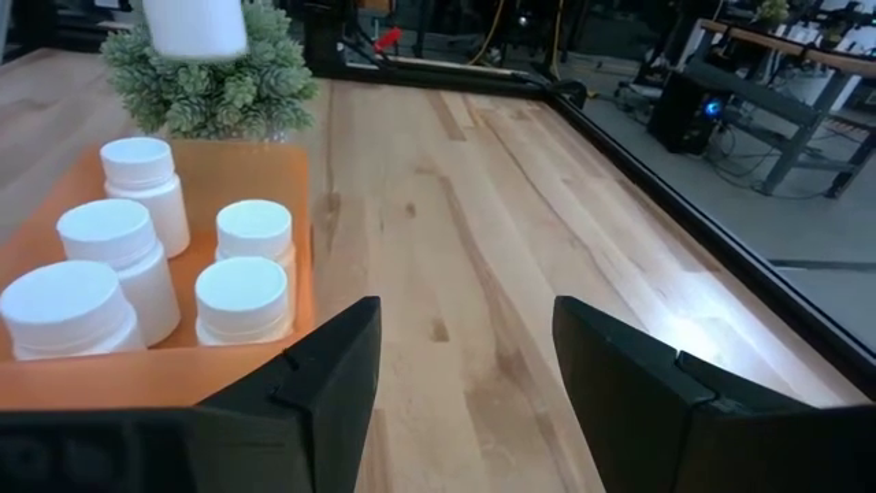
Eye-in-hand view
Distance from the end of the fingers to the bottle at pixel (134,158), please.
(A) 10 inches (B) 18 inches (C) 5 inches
A
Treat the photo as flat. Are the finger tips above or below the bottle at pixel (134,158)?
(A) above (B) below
B
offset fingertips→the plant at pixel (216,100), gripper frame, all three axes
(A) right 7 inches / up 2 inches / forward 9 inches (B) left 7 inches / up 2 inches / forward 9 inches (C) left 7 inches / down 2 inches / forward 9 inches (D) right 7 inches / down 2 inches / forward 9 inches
B
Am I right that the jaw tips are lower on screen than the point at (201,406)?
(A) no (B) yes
A
